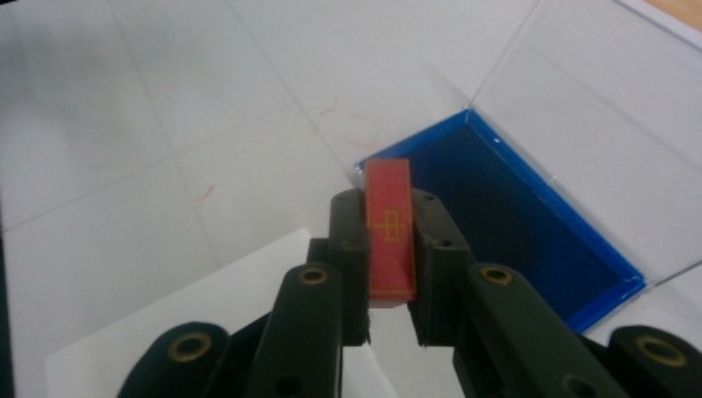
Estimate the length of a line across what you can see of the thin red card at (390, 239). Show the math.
True size ≈ 3.7 cm
Edges: (386, 160), (394, 304)
Size in the image = √((394 - 386)² + (304 - 160)²) = 144 px
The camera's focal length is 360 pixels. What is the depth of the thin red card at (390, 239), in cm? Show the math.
Depth = focal length × true size / size in the image = 360 × 3.7 / 144 = 9.2 cm
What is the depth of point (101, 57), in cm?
29.0
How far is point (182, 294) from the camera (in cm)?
19.3
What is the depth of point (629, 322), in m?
0.176
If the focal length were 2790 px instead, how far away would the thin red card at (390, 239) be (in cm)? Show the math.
Depth = focal length × true size / size in the image = 2790 × 3.7 / 144 = 71.7 cm
